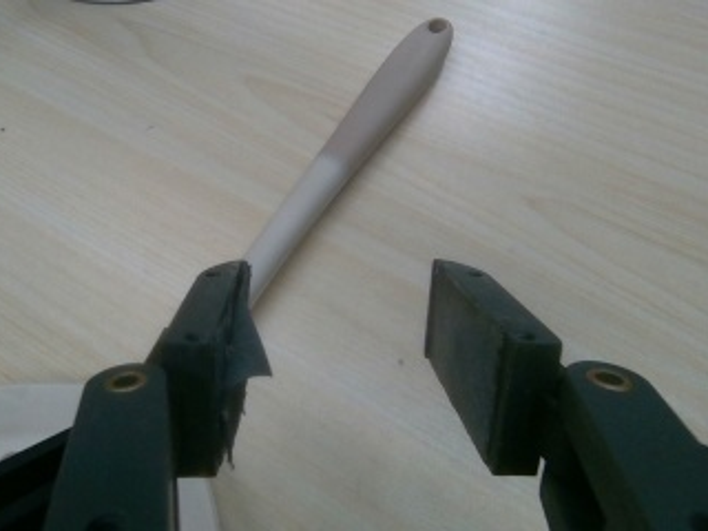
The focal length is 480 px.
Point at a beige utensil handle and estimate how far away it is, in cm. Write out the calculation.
Pixel: (408, 71)
Endpoints: (325, 144), (356, 169)
Span in pixels = sqrt((356 - 325)^2 + (169 - 144)^2) = 40 px
True span ≈ 1.7 cm
Distance = focal length * true span / span in pixels = 480 * 1.7 / 40 = 20.4 cm
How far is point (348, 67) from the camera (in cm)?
24.4
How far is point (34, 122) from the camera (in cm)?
22.6
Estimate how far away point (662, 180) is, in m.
0.207
